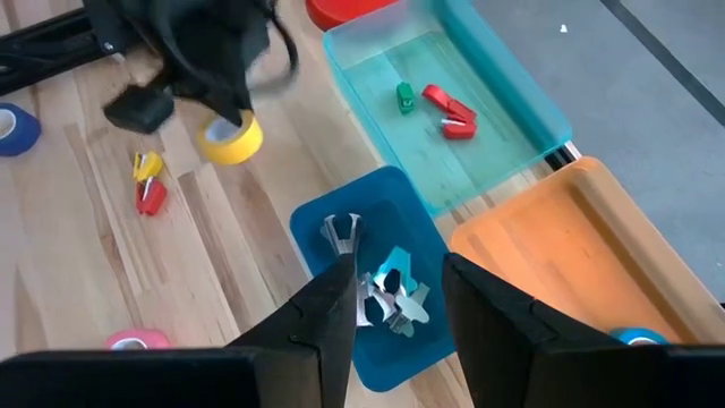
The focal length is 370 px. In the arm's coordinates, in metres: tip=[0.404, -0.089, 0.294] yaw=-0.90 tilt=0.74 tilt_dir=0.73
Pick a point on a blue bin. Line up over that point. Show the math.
Blue bin: at (323, 221)
Where the gripper would land: (394, 326)
Offset right in the picture ≈ -0.075 m
Offset up in the picture ≈ 0.107 m
Picture right, in the arm's axes = (cos(yaw), sin(yaw)) = (cos(-0.90), sin(-0.90)) = (0.622, -0.783)
Picture up, in the arm's axes = (-sin(yaw), cos(yaw)) = (0.783, 0.622)
Move = offset right · picture right + offset up · picture up = -0.075 · (0.622, -0.783) + 0.107 · (0.783, 0.622) = (0.037, 0.125) m
Target = tip + move = (0.404, -0.089) + (0.037, 0.125) = (0.441, 0.036) m
Distance to move = √(0.037² + 0.125²) = 0.130 m
Lined up before the move (within 0.02 m)? 0.130 ≥ 0.02, so no
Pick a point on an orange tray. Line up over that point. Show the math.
Orange tray: at (566, 249)
Where the gripper would land: (394, 326)
Offset right in the picture ≈ 0.198 m
Offset up in the picture ≈ 0.083 m
Picture right, in the arm's axes = (cos(yaw), sin(yaw)) = (cos(-0.90), sin(-0.90)) = (0.622, -0.783)
Picture up, in the arm's axes = (-sin(yaw), cos(yaw)) = (0.783, 0.622)
Move = offset right · picture right + offset up · picture up = 0.198 · (0.622, -0.783) + 0.083 · (0.783, 0.622) = (0.188, -0.103) m
Target = tip + move = (0.404, -0.089) + (0.188, -0.103) = (0.592, -0.192) m
Distance to move = √(0.188² + (-0.103)²) = 0.214 m
Lined up before the move (within 0.02 m)? 0.214 ≥ 0.02, so no
